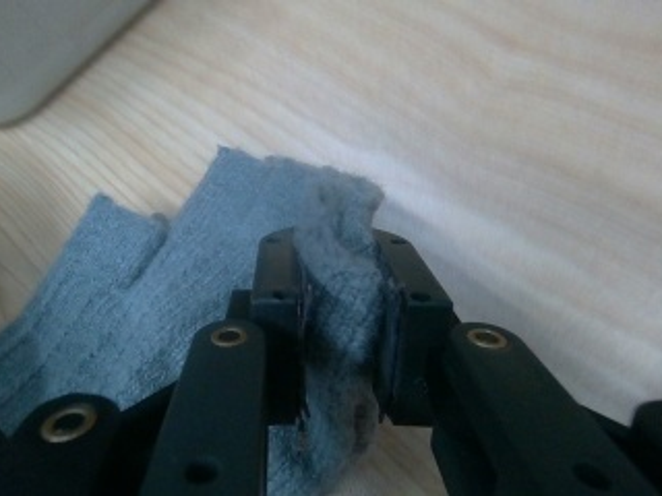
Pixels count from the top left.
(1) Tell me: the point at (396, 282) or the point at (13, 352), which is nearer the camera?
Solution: The point at (396, 282)
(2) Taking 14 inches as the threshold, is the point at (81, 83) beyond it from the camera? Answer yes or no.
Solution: No
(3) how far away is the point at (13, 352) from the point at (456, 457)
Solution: Approximately 5.3 inches
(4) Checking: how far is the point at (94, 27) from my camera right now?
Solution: Approximately 7.8 inches
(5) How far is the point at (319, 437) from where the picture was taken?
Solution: Approximately 3.5 inches
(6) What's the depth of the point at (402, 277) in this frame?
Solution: Approximately 3.3 inches
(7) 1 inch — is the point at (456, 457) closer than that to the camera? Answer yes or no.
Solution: No
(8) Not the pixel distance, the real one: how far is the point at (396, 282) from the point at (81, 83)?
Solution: Approximately 7.8 inches
